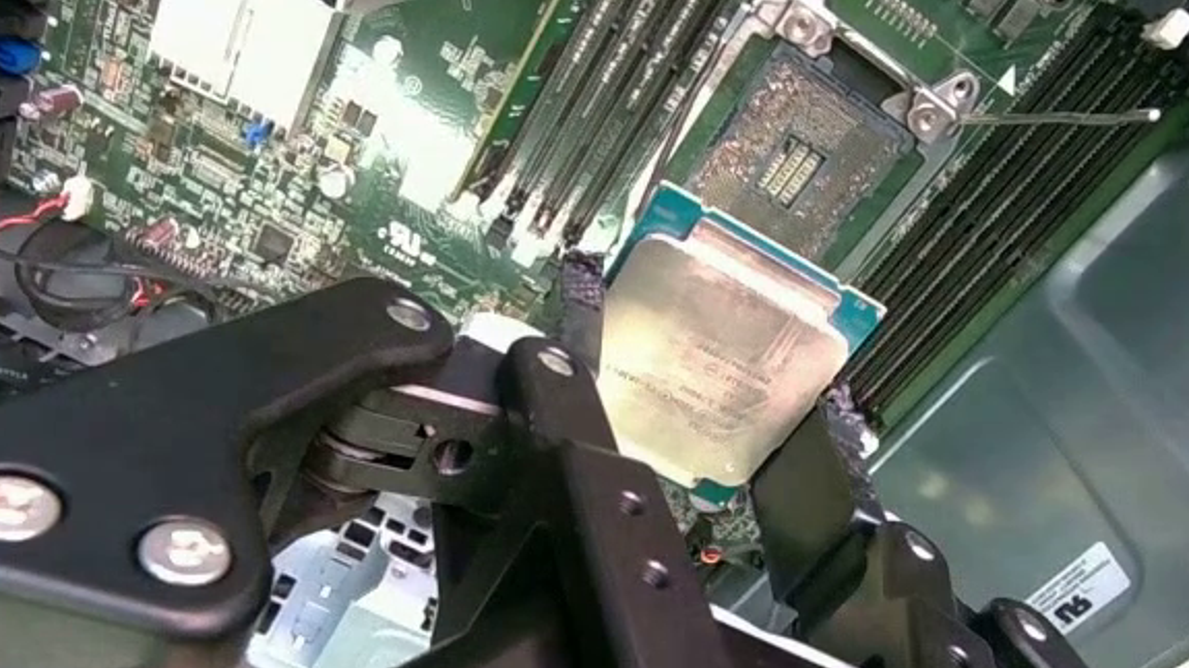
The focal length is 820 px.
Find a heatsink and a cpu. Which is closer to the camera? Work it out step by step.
Heatsink: at (230, 23), depth ~ 23.2 cm
Cpu: at (728, 346), depth ~ 14.2 cm
Compare the depths: 14.2 < 23.2
Closer to the camera: cpu
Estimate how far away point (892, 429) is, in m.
0.303
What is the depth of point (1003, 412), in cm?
25.7
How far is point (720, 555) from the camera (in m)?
0.342
